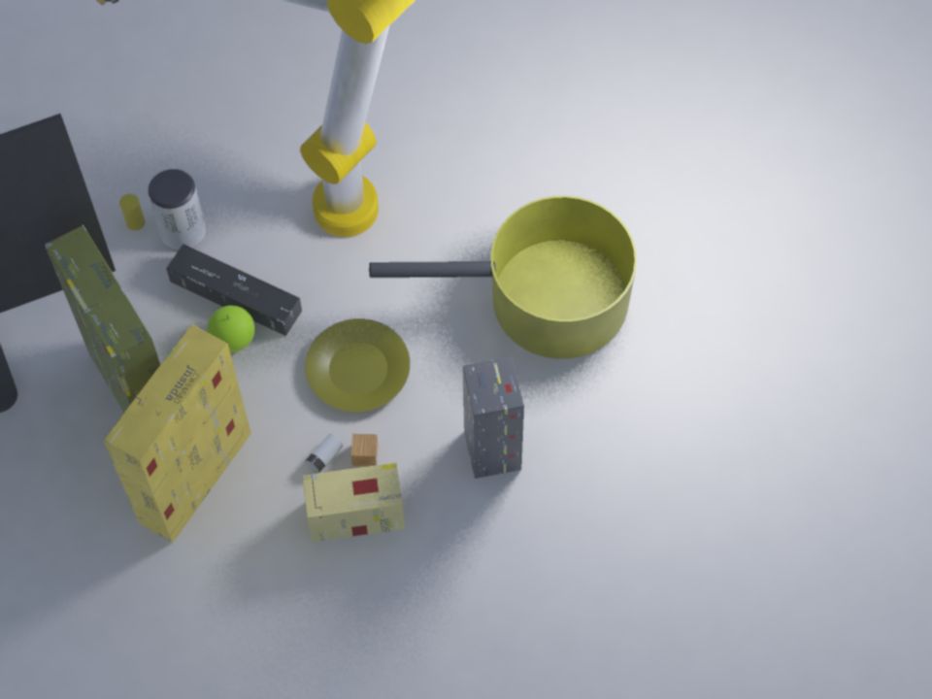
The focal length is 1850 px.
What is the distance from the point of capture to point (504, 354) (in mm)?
2589

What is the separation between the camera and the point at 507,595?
242.3 cm

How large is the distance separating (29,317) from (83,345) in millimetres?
91

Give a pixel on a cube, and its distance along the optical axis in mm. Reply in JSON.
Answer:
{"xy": [364, 449], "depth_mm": 2486}

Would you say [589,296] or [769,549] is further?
[589,296]

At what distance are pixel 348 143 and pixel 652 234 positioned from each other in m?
0.483

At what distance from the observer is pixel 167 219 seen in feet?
8.513

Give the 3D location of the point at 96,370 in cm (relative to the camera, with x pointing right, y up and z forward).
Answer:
(-51.6, -2.9, 258.3)

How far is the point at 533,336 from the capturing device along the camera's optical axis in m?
2.543

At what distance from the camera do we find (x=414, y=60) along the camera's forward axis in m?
2.826

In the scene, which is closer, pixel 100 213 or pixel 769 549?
pixel 769 549

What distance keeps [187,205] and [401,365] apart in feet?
1.221

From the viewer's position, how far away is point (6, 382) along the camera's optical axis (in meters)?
2.564

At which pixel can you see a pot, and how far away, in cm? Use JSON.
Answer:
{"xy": [549, 275], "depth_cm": 264.3}

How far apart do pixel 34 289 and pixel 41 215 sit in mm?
166

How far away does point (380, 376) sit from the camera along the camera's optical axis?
2.570 m

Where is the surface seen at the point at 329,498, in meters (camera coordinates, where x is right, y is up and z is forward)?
(-0.177, -0.193, 2.399)

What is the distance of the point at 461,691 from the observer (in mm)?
2364

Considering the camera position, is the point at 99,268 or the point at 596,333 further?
the point at 596,333
